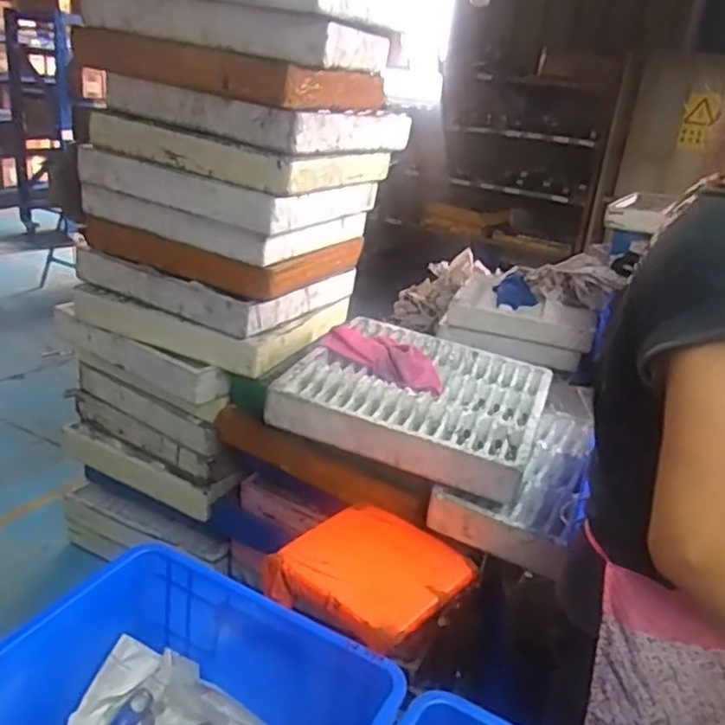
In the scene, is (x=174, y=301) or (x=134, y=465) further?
(x=134, y=465)

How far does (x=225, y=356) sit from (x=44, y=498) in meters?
0.927

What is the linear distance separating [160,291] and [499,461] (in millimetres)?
904

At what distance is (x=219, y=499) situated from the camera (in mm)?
1760

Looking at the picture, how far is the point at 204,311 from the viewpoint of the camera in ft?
5.221

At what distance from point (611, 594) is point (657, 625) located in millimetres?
54

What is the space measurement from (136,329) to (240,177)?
18.94 inches

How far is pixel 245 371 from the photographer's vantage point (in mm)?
1603

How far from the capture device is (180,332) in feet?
5.370

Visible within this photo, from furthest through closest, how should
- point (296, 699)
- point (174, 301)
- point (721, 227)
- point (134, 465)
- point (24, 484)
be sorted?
point (24, 484)
point (134, 465)
point (174, 301)
point (296, 699)
point (721, 227)

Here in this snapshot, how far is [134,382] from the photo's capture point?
72.07 inches

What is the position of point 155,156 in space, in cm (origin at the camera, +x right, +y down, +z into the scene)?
(-46.6, -46.4, 153.4)

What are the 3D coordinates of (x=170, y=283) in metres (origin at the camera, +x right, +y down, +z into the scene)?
(-0.464, -0.191, 1.645)

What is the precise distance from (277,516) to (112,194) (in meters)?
0.857

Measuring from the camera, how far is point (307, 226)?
1610mm

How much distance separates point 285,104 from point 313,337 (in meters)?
0.636

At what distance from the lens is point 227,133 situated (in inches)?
57.11

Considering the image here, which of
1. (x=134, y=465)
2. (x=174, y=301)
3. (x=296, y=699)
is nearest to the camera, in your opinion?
(x=296, y=699)

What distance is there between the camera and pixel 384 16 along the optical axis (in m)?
1.411

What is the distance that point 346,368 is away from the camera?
1.595 m

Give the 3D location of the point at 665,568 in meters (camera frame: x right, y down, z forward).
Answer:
(0.303, 0.207, 0.683)

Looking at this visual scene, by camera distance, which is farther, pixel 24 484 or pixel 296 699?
pixel 24 484

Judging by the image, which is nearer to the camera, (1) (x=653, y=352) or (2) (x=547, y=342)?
(1) (x=653, y=352)
